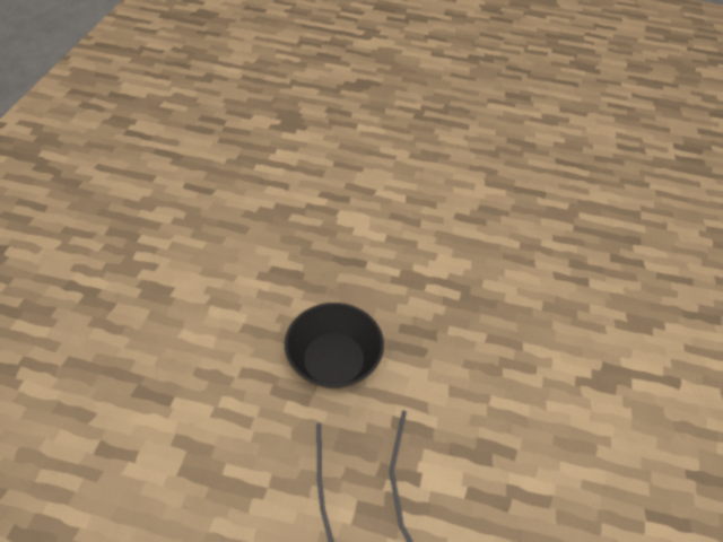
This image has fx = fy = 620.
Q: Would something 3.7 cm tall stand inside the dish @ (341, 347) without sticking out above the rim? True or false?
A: False.
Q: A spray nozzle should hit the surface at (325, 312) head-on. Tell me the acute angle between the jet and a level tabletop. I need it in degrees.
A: 26
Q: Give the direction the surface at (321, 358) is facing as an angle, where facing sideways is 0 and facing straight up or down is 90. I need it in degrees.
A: 90
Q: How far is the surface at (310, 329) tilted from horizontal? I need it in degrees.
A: 61
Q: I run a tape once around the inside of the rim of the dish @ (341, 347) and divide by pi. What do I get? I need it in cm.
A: 6.1
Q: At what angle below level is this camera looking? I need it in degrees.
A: 51
